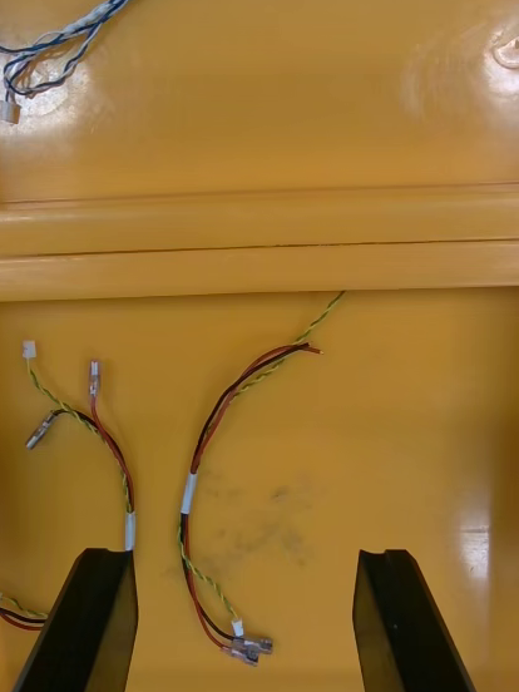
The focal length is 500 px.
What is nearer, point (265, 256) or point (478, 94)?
point (265, 256)

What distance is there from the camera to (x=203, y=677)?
0.952 feet

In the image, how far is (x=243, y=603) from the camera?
276 mm

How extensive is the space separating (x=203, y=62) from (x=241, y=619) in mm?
282

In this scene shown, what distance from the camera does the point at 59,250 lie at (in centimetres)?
16.4

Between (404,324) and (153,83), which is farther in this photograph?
(404,324)

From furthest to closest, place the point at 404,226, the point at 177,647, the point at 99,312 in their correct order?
the point at 177,647
the point at 99,312
the point at 404,226

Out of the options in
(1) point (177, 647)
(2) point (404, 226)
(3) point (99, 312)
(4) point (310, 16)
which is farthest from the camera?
(1) point (177, 647)

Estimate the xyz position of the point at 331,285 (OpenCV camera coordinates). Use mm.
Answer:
(24, -20, 165)

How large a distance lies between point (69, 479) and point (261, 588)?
0.389 ft

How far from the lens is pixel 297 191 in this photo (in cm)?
21.8

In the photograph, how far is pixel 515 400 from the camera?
0.243 meters

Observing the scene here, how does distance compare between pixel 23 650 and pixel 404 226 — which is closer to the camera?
pixel 404 226

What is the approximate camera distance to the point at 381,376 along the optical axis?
0.241 meters

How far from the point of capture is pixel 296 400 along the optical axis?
0.801 feet

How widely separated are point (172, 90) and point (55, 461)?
0.619 ft

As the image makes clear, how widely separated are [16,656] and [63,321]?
20.4cm

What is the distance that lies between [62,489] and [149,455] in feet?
0.170

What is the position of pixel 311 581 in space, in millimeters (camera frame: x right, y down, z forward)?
(28, 127, 272)

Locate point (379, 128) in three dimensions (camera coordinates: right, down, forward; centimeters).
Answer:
(5.2, -9.4, 21.0)

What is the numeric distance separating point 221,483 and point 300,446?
0.148 ft

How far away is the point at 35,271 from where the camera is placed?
16.5 cm

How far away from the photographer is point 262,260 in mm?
163
